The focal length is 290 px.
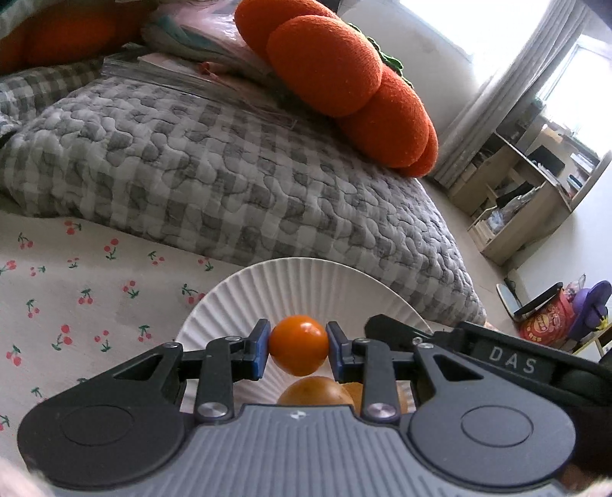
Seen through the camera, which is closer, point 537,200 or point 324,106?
point 324,106

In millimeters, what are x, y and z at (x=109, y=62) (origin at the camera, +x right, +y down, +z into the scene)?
(-205, -217, 202)

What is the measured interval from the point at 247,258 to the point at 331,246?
70mm

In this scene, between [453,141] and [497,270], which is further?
[453,141]

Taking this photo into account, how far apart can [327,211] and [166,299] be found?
0.15 metres

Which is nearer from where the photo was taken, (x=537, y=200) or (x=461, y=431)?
(x=461, y=431)

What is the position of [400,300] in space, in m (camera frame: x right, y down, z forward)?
(0.086, 0.032, 0.227)

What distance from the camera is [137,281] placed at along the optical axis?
0.581ft

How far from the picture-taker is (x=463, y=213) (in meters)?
2.04

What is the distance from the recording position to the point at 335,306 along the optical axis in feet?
0.69

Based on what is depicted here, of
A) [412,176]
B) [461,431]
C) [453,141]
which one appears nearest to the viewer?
[461,431]

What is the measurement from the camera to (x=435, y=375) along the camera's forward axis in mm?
70

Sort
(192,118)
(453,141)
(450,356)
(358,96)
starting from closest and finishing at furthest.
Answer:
1. (450,356)
2. (192,118)
3. (358,96)
4. (453,141)

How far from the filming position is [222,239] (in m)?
0.21

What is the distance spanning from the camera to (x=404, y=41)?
148.8 centimetres

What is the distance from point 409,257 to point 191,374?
0.24 metres

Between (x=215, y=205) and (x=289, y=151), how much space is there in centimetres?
9.8

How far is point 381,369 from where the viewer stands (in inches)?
3.13

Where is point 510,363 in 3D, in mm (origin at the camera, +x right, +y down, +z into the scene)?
(80, 38, 79)

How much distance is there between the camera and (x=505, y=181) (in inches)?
71.14

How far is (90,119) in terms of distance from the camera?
0.538 ft

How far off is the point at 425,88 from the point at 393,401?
2350 millimetres

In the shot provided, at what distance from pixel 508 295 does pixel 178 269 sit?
183.6cm
